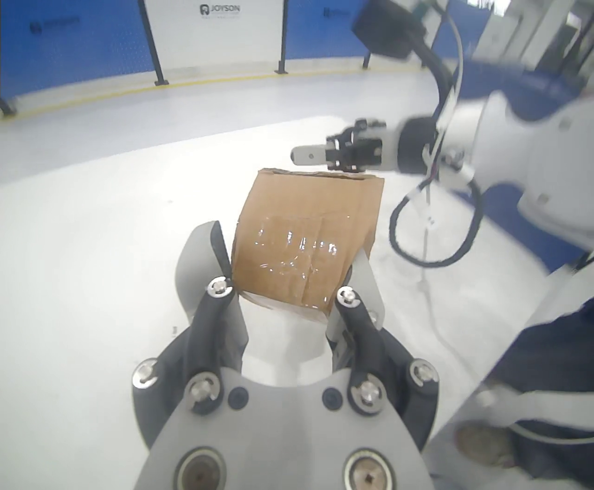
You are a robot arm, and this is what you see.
Which one is more in the foreground, the surface at (170, 113) or the surface at (458, 286)? Answer in JSON.
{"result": "surface at (458, 286)"}

Which one is more in the foreground, the surface at (395, 132) or the surface at (350, 298)? Answer in JSON.
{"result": "surface at (350, 298)"}

Which one is more in the foreground, the surface at (430, 286) or the surface at (110, 454)? Answer in JSON.
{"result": "surface at (110, 454)"}

Depth estimate for the surface at (311, 2), please. Measure in cm. Answer in JSON.
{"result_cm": 233.9}

Straight-line distance, the surface at (395, 132) to the surface at (170, 113) in cm? Answer in JSON.
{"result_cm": 237.9}

how far apart the surface at (350, 298) and the surface at (110, 454)
Measure in cm. Answer in JSON.
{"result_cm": 24.2}

If I drew a straight line from the surface at (311, 2) to the surface at (430, 286), how long would it be in cm? Answer in JSON.
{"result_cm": 348.1}

